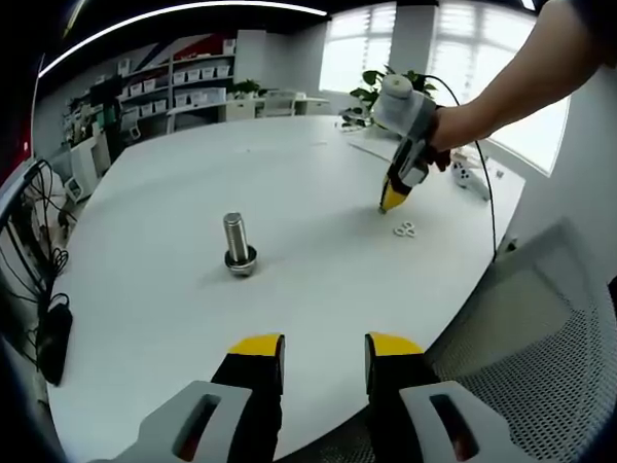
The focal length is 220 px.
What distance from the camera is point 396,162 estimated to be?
0.32 m

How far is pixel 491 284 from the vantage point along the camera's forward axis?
23.0cm

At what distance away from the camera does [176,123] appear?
394.4 centimetres

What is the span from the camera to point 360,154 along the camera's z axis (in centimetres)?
60.9

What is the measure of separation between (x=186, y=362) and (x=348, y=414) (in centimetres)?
14.1

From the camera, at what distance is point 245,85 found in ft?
9.12

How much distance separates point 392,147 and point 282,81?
4.78 meters

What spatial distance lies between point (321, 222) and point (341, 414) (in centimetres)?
24.7

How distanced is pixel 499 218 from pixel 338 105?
171.79 inches

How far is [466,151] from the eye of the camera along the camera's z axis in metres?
1.03

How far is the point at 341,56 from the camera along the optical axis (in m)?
3.37

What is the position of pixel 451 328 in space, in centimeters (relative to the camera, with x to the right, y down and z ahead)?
(15.5, 10.5, 18.2)

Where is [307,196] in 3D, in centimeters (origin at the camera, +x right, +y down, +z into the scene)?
(-0.1, -6.2, 37.6)

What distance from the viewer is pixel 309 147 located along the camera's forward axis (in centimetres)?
61.8

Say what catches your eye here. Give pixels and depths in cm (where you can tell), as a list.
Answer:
- plant (371, 77): 79.4 cm
- white table (320, 266): 24.7 cm
- grey mesh chair (555, 337)
- threaded steel stud (239, 239): 20.6 cm

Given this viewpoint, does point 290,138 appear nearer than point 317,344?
No

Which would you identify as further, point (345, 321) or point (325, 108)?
point (325, 108)

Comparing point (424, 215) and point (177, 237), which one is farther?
point (424, 215)
